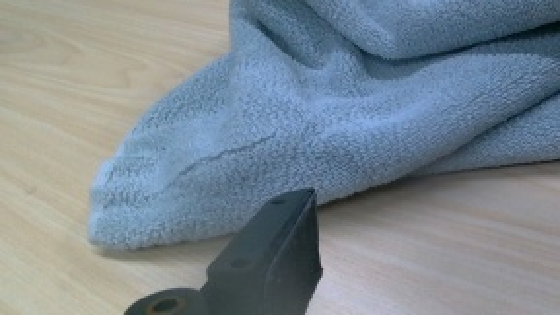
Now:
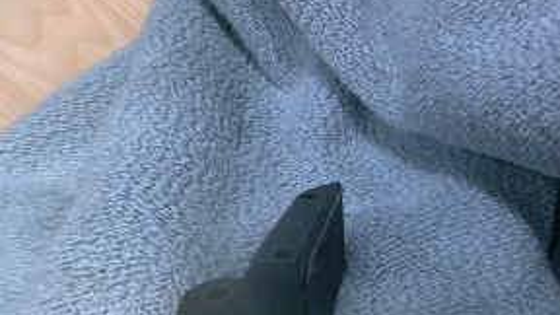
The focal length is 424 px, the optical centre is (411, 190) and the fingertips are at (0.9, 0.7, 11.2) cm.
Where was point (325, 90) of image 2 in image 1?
[346, 55]
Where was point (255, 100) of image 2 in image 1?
[305, 82]
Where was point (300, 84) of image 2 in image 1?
[330, 65]
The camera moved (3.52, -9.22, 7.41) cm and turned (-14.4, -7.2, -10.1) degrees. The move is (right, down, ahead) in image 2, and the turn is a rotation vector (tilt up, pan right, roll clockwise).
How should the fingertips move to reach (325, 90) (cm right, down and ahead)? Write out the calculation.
Same point in image 1: (346, 55)
Lens distortion: small
Without the rotation = (346, 55) rotated by (14.4, 7.2, 10.1) degrees = (433, -79)
Parallax in y = -79 − 90 = -169 px
Pixels from centre = -79 − 190 = -269 px
Depth = (focal length × move down − pixels from centre × move ahead) ÷ parallax = (424 × (-9.22) − (-269) × 7.41) ÷ (-169) = (-3909.28 − (-1993.29)) ÷ (-169) = -1915.99 ÷ (-169) = 11.3 cm
Right of the camera = (x − centre x) × depth ÷ focal length = (325 − 411) × 11.3 ÷ 424 = -2.3 cm
Down from the camera = (y − centre y) × depth ÷ focal length = (90 − 190) × 11.3 ÷ 424 = -2.7 cm
From the fingertips = (right, down, depth) − fingertips = (-2.3, -2.7, 11.3) − (0.9, 0.7, 11.2) = (-3.2, -3.4, 0.1) cm
Between the fingers? no
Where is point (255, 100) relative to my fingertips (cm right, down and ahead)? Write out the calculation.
Same point in image 1: (305, 82)
Lens distortion: small
Without the rotation = (305, 82) rotated by (14.4, 7.2, 10.1) degrees = (384, -52)
Parallax in y = -52 − 100 = -152 px
Pixels from centre = -52 − 190 = -242 px
Depth = (focal length × move down − pixels from centre × move ahead) ÷ parallax = (424 × (-9.22) − (-242) × 7.41) ÷ (-152) = (-3909.28 − (-1793.22)) ÷ (-152) = -2116.06 ÷ (-152) = 13.9 cm
Right of the camera = (x − centre x) × depth ÷ focal length = (255 − 411) × 13.9 ÷ 424 = -5.1 cm
Down from the camera = (y − centre y) × depth ÷ focal length = (100 − 190) × 13.9 ÷ 424 = -3.0 cm
From the fingertips = (right, down, depth) − fingertips = (-5.1, -3.0, 13.9) − (0.9, 0.7, 11.2) = (-6.0, -3.7, 2.7) cm
Between the fingers? no
